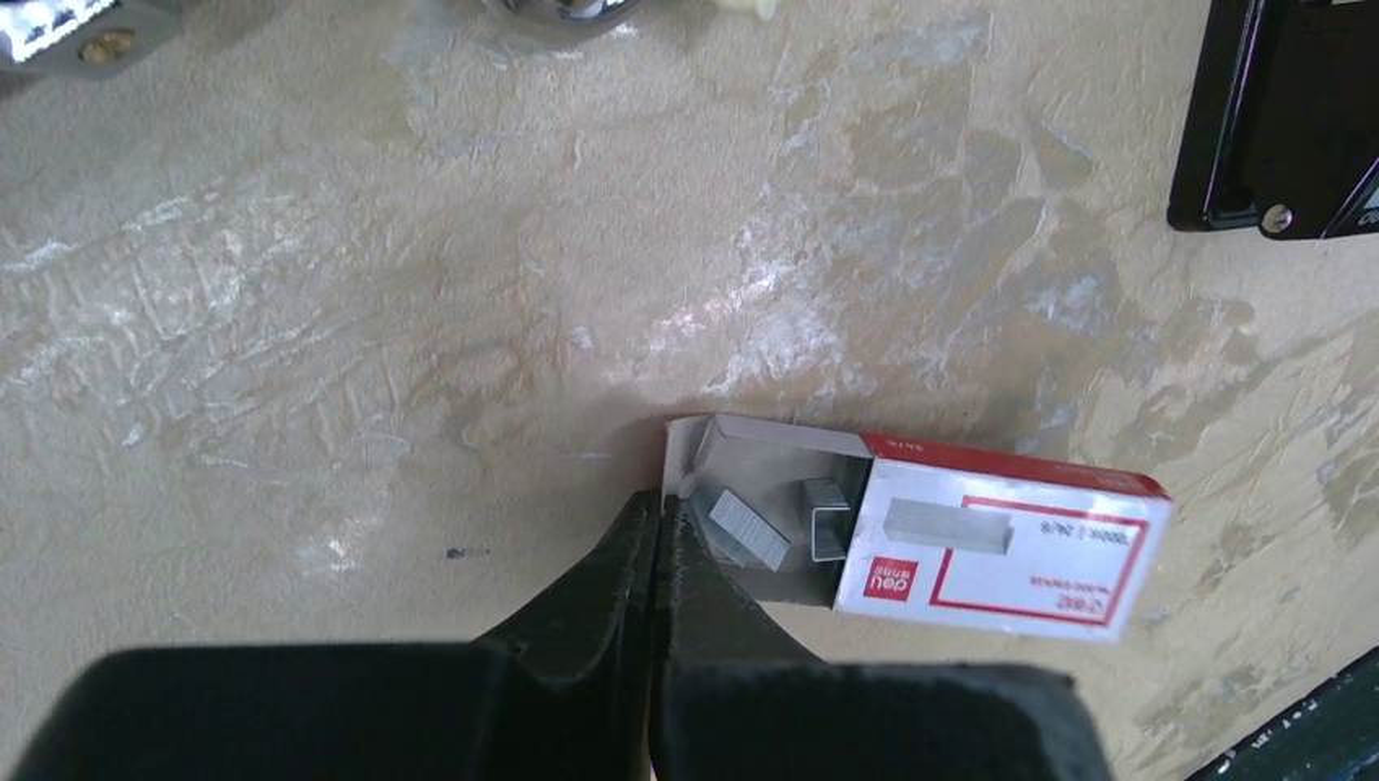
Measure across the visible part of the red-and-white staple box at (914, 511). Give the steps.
Physical span ≈ 3.9 cm
Edge pixels: (899, 618), (924, 441)
Span in pixels = √((924 - 899)² + (618 - 441)²) = 179 px
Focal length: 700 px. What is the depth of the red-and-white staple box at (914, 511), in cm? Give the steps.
Distance from the camera = focal length · physical span / span in pixels = 700 · 3.9 / 179 = 15.3 cm
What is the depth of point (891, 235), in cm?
14.7
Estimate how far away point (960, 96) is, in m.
0.141
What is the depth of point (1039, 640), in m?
0.217
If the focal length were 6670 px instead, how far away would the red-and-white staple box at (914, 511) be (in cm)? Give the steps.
Distance from the camera = focal length · physical span / span in pixels = 6670 · 3.9 / 179 = 145.3 cm
